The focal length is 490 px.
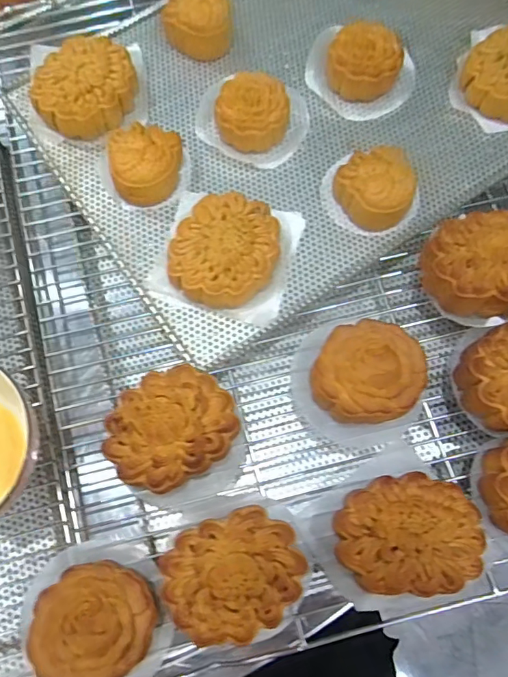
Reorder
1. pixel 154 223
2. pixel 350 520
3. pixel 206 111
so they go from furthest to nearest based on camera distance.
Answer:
pixel 206 111
pixel 154 223
pixel 350 520

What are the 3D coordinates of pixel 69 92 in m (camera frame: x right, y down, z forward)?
(-0.149, -0.194, 0.408)

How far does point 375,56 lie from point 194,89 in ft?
0.50

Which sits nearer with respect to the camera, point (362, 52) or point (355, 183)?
point (355, 183)

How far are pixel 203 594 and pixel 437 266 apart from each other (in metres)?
0.28

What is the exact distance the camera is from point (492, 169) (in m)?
0.44

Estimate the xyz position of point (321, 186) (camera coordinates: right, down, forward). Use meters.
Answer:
(0.054, -0.123, 0.426)

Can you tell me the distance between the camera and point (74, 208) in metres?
0.41

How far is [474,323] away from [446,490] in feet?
0.42

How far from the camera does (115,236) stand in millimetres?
398

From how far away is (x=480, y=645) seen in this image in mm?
932

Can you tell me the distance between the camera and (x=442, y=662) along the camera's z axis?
91.7 cm

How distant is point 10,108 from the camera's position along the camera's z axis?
1.443 feet

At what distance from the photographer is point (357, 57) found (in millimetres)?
442

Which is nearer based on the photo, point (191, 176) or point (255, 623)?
point (255, 623)

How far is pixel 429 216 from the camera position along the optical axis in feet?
1.38

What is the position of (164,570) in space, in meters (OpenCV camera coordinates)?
(-0.055, 0.142, 0.281)

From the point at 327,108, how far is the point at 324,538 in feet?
1.17

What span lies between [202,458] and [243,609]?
0.302 ft

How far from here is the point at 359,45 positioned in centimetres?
44.7

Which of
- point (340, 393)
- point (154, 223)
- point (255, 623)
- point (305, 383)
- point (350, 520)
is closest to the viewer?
point (255, 623)

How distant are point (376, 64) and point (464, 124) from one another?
0.296ft
